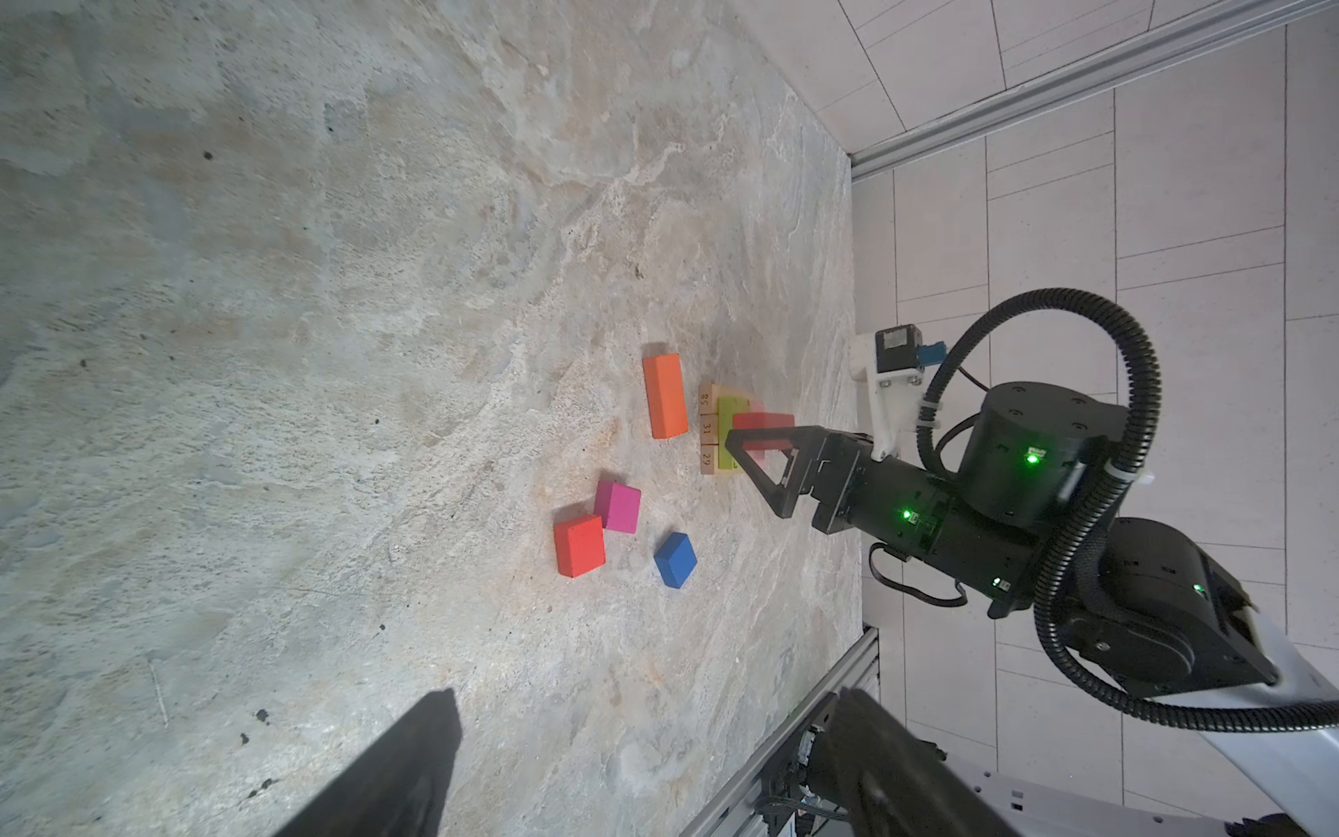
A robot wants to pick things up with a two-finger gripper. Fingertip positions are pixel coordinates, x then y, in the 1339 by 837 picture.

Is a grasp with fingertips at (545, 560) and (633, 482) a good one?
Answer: Yes

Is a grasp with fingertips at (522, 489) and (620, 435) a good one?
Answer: No

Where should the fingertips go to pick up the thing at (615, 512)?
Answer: [[598, 461], [598, 580]]

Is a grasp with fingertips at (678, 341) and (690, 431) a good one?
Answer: No

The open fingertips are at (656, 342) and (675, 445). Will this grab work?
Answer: Yes

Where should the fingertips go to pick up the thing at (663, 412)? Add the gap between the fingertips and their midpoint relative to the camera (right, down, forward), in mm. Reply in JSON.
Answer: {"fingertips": [[654, 338], [667, 454]], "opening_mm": 88, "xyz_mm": [12, -36, 376]}

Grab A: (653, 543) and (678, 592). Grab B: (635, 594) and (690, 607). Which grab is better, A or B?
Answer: A

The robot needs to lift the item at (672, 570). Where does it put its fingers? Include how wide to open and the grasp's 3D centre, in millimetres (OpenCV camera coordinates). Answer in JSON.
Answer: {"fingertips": [[664, 520], [686, 589]], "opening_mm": 64, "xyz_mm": [24, 85, 387]}

